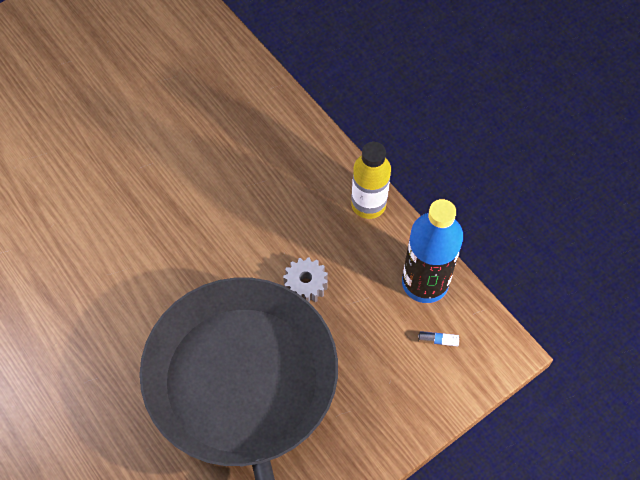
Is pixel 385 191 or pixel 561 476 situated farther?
pixel 561 476

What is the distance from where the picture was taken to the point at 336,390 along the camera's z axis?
1.18m

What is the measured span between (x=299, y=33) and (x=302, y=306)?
1.56 m

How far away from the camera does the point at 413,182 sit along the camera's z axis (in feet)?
7.83

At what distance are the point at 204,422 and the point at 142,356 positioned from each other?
0.362 ft

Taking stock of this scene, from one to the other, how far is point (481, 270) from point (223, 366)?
3.958 ft

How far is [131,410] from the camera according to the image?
1.16 m

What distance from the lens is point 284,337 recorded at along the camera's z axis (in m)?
1.20

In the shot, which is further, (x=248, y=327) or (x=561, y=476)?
(x=561, y=476)

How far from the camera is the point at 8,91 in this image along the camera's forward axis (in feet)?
4.53

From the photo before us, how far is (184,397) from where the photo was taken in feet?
3.83

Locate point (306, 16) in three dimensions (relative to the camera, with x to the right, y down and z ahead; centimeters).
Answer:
(-3.8, -62.2, 263.1)

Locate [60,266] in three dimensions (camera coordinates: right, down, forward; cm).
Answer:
(-34.4, 3.5, 125.3)

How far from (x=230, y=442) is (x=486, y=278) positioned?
124.3 cm

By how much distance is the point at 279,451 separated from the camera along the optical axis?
1.10 metres

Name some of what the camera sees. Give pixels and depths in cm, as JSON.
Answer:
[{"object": "gear", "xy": [308, 273], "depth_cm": 123.1}, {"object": "pan", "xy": [239, 373], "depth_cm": 118.2}]

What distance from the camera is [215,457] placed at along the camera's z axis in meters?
1.11

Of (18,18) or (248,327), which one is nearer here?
(248,327)
